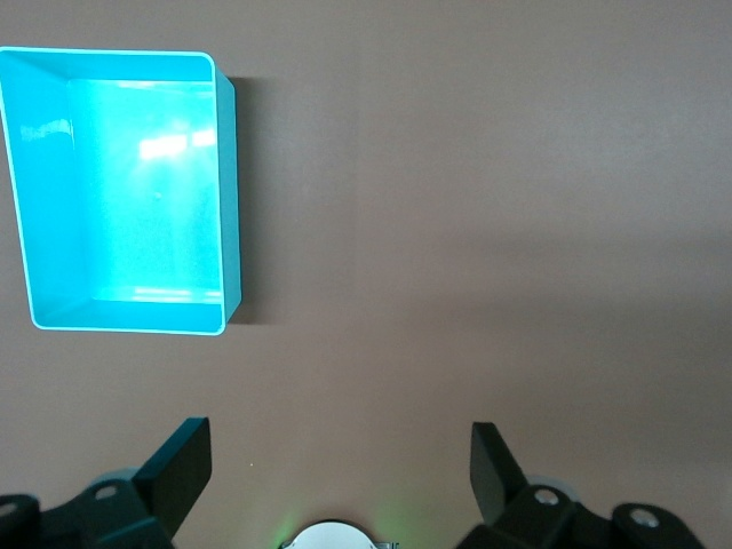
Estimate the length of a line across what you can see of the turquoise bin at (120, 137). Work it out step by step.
True span ≈ 32.0 cm
Opposite edges: (115, 50), (125, 330)
Span in pixels = √((125 − 115)² + (330 − 50)²) = 280 px
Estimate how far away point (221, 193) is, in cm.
50.2
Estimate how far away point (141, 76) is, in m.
0.546
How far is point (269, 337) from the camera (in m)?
0.645
